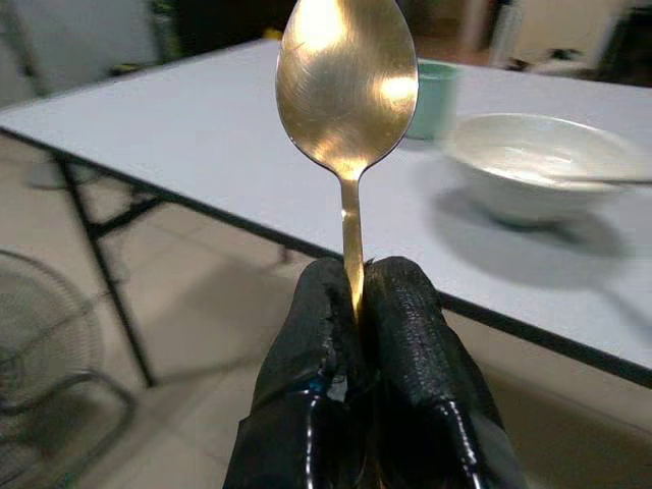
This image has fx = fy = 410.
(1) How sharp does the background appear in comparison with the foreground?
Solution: Noticeably blurrier than the foreground
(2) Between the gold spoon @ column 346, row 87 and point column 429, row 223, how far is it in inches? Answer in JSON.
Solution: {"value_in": 9.5}
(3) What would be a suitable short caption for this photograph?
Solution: Black gripper holding a spoon near a white table
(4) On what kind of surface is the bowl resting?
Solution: A white tabletop with a dark edge
